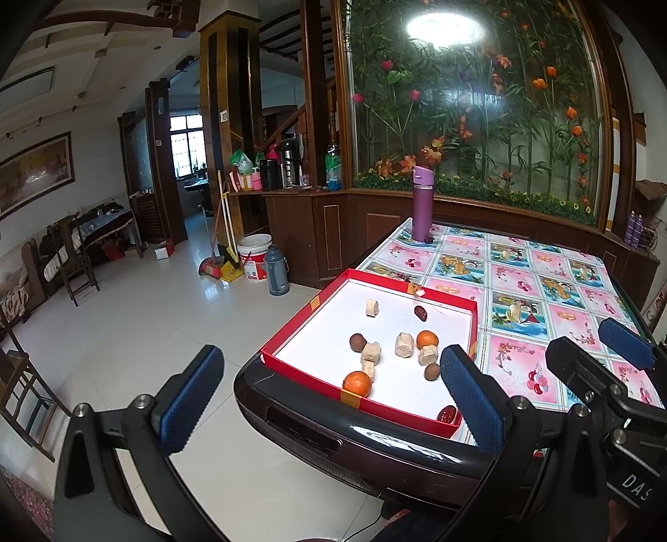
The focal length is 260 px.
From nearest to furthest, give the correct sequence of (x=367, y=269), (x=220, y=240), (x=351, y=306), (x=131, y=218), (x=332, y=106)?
(x=351, y=306) → (x=367, y=269) → (x=332, y=106) → (x=220, y=240) → (x=131, y=218)

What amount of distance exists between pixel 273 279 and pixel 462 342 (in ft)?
5.33

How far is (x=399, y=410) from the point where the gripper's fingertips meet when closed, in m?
0.17

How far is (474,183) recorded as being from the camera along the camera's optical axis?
1312mm

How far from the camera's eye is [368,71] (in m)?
1.26

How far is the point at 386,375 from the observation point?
0.31 m

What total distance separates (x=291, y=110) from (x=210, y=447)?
19.231ft

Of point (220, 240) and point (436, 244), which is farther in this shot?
point (220, 240)

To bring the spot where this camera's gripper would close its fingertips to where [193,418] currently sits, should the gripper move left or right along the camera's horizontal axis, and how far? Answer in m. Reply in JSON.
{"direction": "left", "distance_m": 0.050}

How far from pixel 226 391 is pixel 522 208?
1.92 meters

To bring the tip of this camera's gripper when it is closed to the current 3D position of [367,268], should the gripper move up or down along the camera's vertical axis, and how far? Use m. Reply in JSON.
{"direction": "up", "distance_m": 0.049}

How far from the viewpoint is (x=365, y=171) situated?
1612mm

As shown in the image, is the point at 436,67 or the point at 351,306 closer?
the point at 351,306

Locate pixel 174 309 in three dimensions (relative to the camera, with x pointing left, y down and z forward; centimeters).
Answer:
(123.6, 27.1, 175.6)

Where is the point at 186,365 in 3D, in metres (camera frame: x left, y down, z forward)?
(0.840, 0.523, 1.256)

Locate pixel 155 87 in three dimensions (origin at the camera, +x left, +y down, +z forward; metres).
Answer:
(2.376, -2.537, 2.136)

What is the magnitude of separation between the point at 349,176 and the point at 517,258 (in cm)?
126.0

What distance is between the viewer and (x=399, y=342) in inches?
13.01

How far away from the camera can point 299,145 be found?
1835 mm

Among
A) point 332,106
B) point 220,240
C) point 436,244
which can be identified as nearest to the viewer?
point 436,244

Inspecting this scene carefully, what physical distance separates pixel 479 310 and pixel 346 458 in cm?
35.2

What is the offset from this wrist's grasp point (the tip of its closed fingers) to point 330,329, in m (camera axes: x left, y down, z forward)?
(0.000, 0.050, 0.260)

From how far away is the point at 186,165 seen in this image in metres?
4.49

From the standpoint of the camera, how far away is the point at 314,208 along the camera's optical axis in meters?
1.65

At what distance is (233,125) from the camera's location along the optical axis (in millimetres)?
1771

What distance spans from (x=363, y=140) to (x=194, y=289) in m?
1.80
